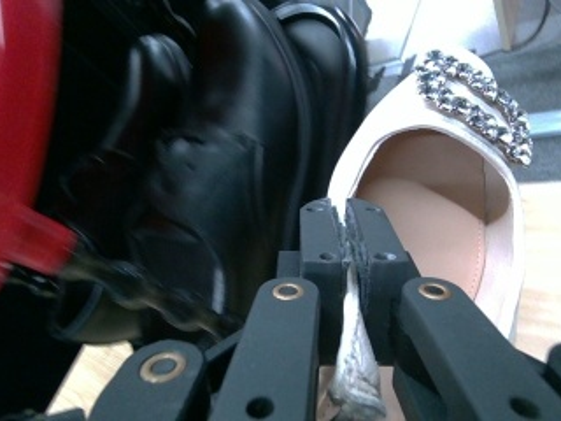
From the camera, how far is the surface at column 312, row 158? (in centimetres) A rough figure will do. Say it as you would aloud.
twenty-six centimetres
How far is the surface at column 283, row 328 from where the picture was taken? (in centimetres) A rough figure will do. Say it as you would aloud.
six centimetres
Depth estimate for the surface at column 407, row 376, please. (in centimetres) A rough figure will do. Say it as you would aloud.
seven centimetres
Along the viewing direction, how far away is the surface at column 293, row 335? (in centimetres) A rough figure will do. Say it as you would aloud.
six centimetres
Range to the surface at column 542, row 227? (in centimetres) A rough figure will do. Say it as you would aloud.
thirty-two centimetres
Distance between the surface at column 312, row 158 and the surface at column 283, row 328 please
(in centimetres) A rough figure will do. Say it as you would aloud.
twenty-one centimetres
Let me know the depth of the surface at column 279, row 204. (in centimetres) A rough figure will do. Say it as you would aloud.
twenty-five centimetres
